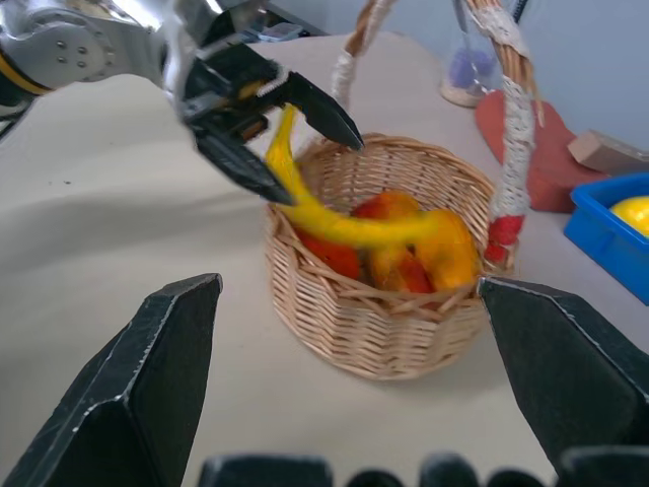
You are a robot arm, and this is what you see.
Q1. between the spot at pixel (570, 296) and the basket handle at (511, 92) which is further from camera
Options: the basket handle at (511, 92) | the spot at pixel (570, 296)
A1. the basket handle at (511, 92)

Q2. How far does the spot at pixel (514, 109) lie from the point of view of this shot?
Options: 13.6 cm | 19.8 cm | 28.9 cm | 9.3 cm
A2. 19.8 cm

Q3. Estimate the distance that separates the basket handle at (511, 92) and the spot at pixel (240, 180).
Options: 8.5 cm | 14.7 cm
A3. 14.7 cm

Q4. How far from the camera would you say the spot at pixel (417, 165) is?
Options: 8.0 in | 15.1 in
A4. 15.1 in

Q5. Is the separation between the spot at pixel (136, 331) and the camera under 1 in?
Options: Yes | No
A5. No

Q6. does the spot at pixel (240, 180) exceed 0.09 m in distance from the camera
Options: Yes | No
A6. Yes

